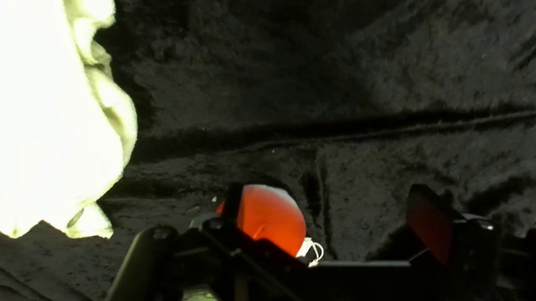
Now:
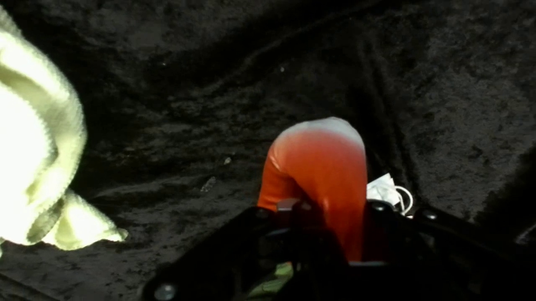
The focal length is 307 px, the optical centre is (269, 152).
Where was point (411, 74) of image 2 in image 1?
[343, 175]
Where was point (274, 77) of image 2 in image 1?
[267, 155]
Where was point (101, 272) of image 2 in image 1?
[71, 261]
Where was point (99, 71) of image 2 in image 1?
[154, 119]
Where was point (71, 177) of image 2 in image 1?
[111, 187]
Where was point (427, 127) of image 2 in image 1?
[344, 206]
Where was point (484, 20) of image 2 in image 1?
[384, 159]
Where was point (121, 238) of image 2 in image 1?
[110, 236]
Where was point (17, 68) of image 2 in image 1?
[118, 114]
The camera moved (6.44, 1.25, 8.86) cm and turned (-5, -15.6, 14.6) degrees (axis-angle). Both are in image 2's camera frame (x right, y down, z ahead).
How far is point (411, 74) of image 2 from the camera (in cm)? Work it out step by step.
In image 1: (343, 175)
Lens distortion: small
Corrected for the turn = (343, 175) rotated by (5, 15.6, -14.6) degrees = (440, 116)
Shift in y = 116 - 74 = 42 px
Pixels from centre = 116 - 152 = -36 px
Depth = (focal length * move down - pixels from centre * move ahead) / shift = (307 * 1.25 - (-36) * 8.86) / 42 = (383.75 - (-318.96)) / 42 = 702.71 / 42 = 16.7 cm
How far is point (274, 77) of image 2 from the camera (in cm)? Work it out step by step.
In image 1: (267, 155)
Lens distortion: small
Corrected for the turn = (267, 155) rotated by (5, 15.6, -14.6) degrees = (349, 117)
Shift in x = 349 - 274 = 75 px
Pixels from centre = 349 - 269 = 80 px
Depth = (focal length * move right - pixels from centre * move ahead) / shift = (307 * 6.44 - 80 * 8.86) / 75 = (1977.08 - 708.8) / 75 = 1268.28 / 75 = 16.9 cm
